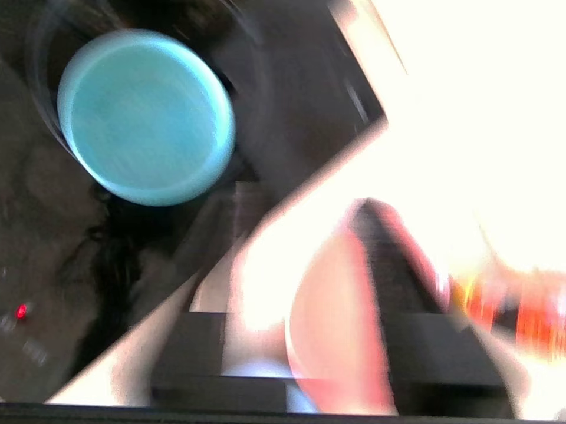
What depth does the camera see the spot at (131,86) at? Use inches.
11.5 in or so.

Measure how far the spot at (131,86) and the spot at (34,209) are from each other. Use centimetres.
Approximately 12.5 cm.

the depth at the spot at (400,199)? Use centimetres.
Around 44.0 cm.

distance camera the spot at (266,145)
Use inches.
14.7 in from the camera.

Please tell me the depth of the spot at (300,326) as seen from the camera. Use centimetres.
That's 38.4 cm.

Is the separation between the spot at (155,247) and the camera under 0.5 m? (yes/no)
yes

